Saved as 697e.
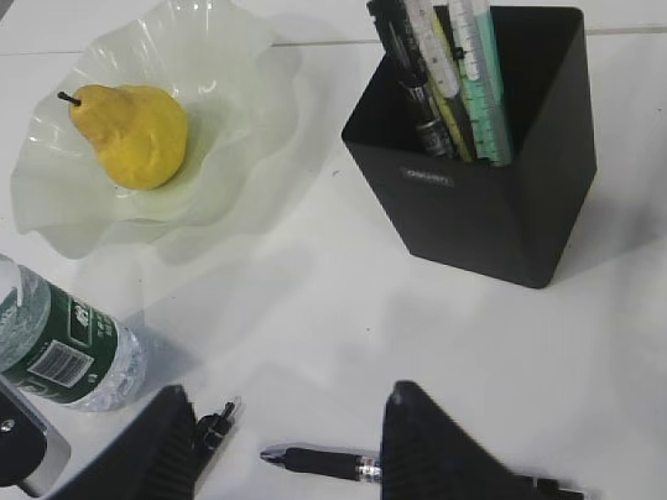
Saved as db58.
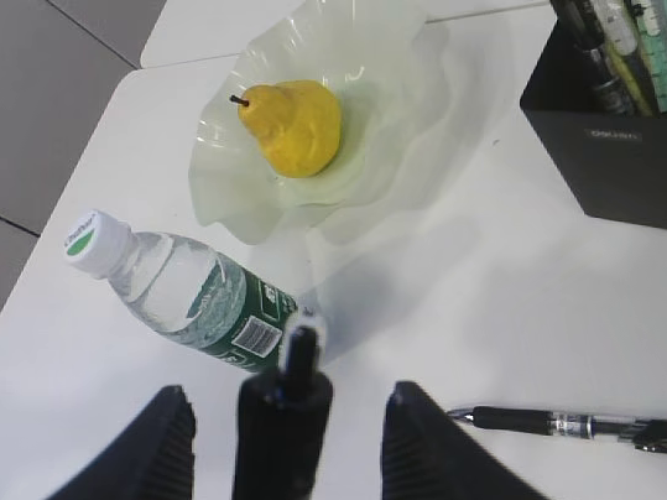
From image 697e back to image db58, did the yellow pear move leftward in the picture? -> No
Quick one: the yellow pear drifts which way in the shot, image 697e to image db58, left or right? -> Right
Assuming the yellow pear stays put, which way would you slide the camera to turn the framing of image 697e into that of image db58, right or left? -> Left
